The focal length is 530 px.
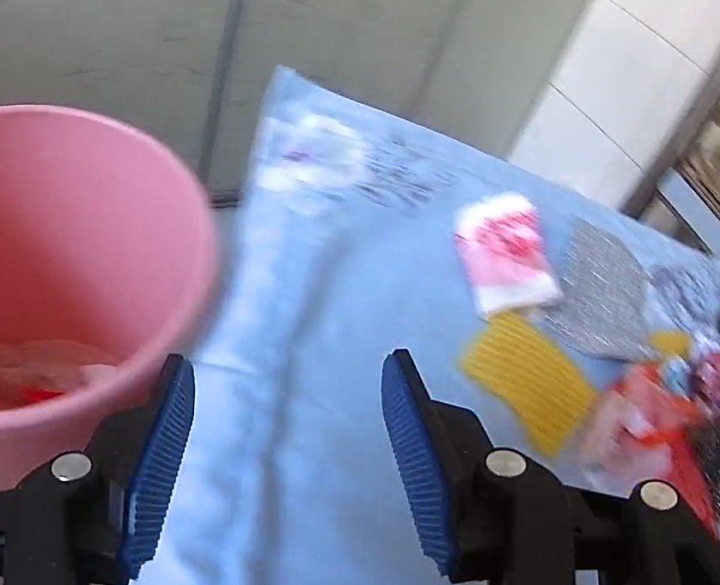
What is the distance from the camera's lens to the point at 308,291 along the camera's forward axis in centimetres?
27.3

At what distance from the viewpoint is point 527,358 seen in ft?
0.931

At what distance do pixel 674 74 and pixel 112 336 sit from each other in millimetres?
1050

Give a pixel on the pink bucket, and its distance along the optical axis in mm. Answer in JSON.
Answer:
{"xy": [13, 270], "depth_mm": 332}

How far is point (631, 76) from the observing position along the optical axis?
0.932m

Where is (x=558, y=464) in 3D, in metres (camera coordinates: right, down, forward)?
(0.107, 0.093, 0.260)

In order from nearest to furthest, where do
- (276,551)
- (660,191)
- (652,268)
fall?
(276,551) → (652,268) → (660,191)

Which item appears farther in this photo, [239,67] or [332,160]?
[239,67]

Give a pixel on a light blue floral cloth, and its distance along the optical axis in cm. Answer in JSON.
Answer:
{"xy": [296, 510], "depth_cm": 20.2}

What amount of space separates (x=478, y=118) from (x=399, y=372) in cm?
107.8

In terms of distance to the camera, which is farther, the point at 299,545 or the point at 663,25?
the point at 663,25

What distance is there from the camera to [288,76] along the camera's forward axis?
14.41 inches

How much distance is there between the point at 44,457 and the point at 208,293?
11.3 cm

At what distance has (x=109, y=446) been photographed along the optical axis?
0.275 ft

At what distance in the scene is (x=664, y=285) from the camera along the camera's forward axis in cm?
40.9

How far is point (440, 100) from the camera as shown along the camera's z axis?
98.5cm

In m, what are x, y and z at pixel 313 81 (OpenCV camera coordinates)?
(-0.071, -0.337, 0.799)

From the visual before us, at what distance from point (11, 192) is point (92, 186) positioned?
62 millimetres

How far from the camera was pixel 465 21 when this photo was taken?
33.22 inches
